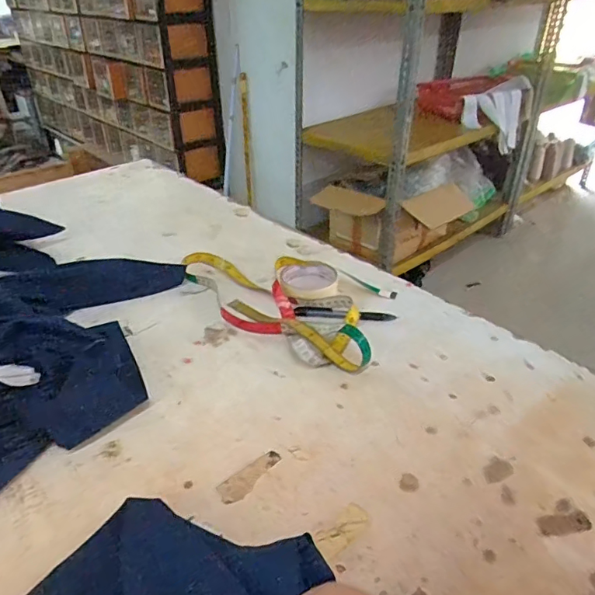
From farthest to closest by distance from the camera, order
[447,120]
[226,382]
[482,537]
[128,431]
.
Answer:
[447,120] > [226,382] > [128,431] > [482,537]

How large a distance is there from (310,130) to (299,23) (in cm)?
35.7

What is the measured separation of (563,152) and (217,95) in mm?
1684

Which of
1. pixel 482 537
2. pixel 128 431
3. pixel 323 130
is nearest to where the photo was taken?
pixel 482 537

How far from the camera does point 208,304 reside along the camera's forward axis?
2.228ft

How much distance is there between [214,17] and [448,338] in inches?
75.43

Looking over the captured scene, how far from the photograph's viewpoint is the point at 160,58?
205.3 centimetres

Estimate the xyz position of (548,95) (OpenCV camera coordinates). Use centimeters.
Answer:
(100.9, -81.2, 197.6)

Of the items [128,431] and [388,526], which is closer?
[388,526]

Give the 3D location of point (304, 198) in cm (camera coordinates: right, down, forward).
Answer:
(3.0, -40.4, 200.7)

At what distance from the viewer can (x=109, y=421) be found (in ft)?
1.666

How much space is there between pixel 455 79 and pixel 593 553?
2.380m

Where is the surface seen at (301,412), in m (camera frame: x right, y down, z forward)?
(0.004, 0.118, 0.506)

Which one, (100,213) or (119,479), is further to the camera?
(100,213)

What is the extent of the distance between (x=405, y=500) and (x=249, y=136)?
6.377ft

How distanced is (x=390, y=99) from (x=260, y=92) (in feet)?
1.888

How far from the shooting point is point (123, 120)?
2462 mm

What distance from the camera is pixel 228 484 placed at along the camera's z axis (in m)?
0.443

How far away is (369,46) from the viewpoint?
5.475 ft

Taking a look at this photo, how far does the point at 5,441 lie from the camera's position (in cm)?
45.8

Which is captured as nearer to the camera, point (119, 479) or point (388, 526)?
point (388, 526)

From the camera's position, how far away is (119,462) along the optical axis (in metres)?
0.464

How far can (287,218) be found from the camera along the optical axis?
211.5cm
